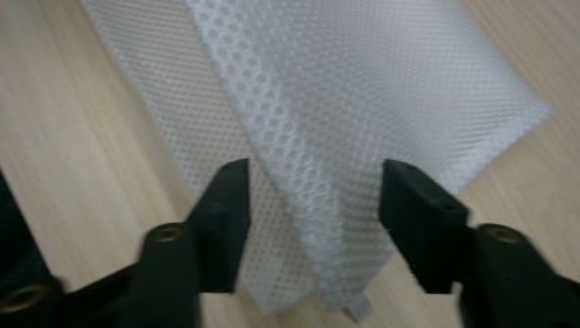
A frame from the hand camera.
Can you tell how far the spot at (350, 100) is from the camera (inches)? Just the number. 4.3
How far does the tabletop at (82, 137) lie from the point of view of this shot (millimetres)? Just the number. 152
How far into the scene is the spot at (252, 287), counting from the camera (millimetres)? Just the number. 134
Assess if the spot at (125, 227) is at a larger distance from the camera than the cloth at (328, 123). yep
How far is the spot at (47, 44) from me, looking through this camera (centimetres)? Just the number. 16.0
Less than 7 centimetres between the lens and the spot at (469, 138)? nope
